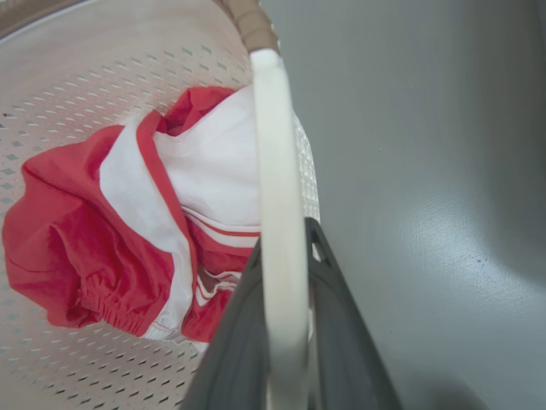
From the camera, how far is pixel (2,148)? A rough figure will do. 0.21 meters
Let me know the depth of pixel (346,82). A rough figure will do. 0.20 meters
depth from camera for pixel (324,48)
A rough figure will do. 0.21 meters
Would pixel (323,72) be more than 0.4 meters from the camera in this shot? no
